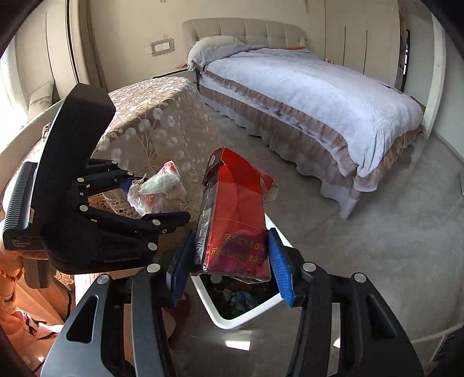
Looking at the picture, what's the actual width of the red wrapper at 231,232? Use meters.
0.041m

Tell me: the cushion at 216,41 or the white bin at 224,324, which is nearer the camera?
The white bin

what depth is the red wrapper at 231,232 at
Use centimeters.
9.9cm

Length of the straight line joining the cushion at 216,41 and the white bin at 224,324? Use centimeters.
213.3cm

